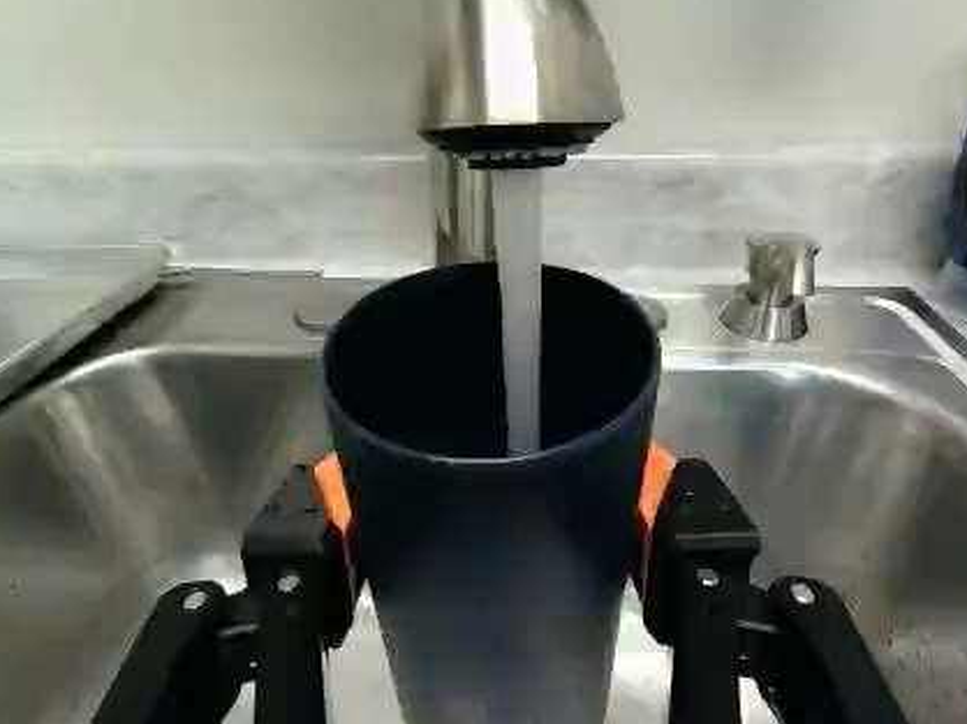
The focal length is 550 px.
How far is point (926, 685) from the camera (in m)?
0.286
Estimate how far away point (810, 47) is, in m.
0.377
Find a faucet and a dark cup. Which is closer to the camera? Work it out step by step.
Faucet: pixel (766, 308), depth ≈ 35.5 cm
Dark cup: pixel (496, 556), depth ≈ 10.4 cm
Compare the depths: 10.4 < 35.5
Answer: dark cup
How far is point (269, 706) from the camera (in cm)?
9.8
